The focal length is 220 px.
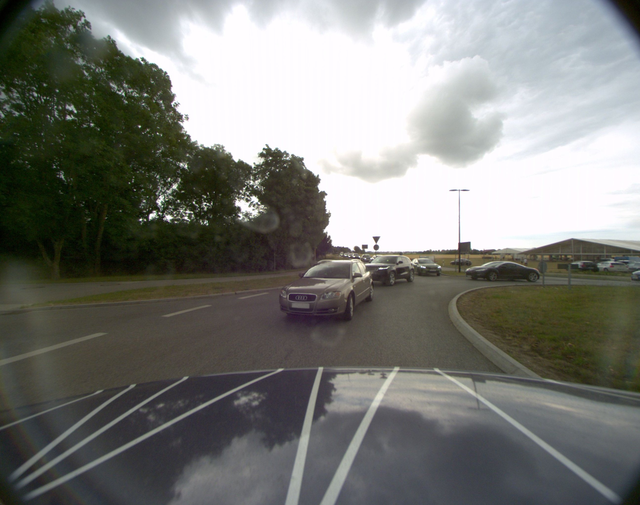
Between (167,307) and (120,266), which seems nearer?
(167,307)

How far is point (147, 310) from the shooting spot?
24.5ft

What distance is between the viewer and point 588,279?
19.4 m

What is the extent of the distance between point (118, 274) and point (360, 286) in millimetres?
19379

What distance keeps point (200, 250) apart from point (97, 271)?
23.2ft

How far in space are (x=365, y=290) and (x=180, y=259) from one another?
54.0ft

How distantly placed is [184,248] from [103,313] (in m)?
11.1

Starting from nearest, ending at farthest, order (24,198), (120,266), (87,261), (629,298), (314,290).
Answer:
(314,290), (629,298), (24,198), (87,261), (120,266)

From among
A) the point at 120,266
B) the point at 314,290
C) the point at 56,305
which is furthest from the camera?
the point at 120,266

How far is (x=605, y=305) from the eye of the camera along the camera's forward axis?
5.83 metres

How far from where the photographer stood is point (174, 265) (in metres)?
17.5

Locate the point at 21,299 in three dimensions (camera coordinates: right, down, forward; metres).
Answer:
(-12.11, 1.79, 9.09)

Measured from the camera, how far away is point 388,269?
11.9 meters

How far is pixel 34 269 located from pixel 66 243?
7.78ft

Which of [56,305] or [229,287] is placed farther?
[229,287]

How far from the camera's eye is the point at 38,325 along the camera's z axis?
5866 mm

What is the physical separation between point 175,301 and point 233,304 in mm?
2364

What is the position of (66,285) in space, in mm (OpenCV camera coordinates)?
(-13966, 1698, 12310)

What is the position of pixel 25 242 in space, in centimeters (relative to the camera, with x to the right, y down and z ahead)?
(-1864, -77, 1417)

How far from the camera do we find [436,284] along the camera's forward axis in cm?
1391

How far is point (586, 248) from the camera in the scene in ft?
236

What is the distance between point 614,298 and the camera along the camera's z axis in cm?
640

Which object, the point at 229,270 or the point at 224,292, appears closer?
the point at 224,292
